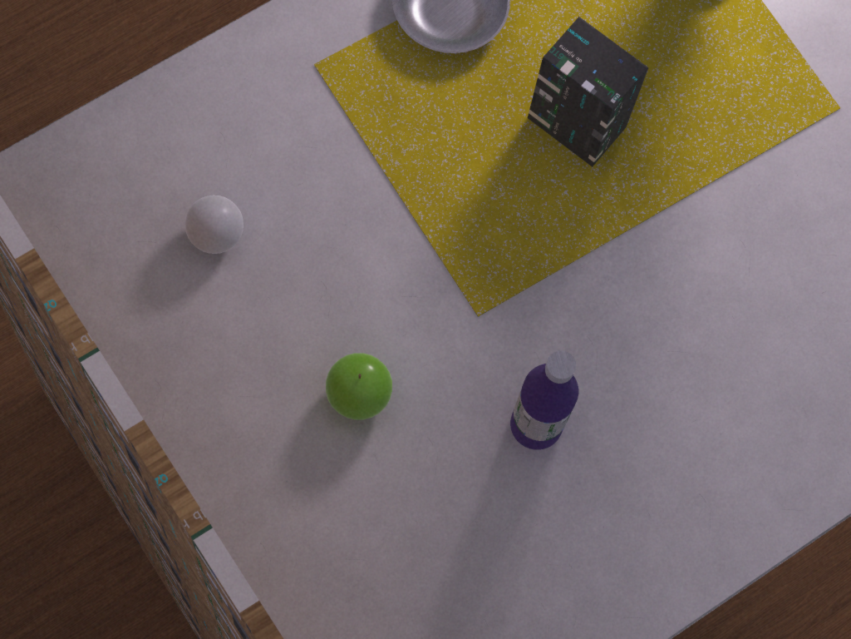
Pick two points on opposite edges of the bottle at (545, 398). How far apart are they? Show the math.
Actual span ≈ 5.7 cm
Endpoints: (521, 389), (571, 409)
Span in pixels = √((571 − 521)² + (409 − 389)²) = 54 px
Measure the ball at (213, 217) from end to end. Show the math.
Actual span ≈ 6.5 cm
Endpoints: (213, 195), (213, 253)
Span in pixels = 253 − 195 = 58 px
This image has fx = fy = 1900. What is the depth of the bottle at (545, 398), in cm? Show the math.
Depth = focal length × actual span / span in pixels = 1900 × 5.7 / 54 = 200.6 cm
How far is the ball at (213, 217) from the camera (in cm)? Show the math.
Depth = focal length × actual span / span in pixels = 1900 × 6.5 / 58 = 212.9 cm
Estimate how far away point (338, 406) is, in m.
2.097
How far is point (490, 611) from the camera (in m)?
2.081
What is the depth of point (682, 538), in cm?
211.9
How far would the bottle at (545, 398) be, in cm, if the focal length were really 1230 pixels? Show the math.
Depth = focal length × actual span / span in pixels = 1230 × 5.7 / 54 = 129.8 cm
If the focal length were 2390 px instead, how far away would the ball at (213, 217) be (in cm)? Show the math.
Depth = focal length × actual span / span in pixels = 2390 × 6.5 / 58 = 267.8 cm
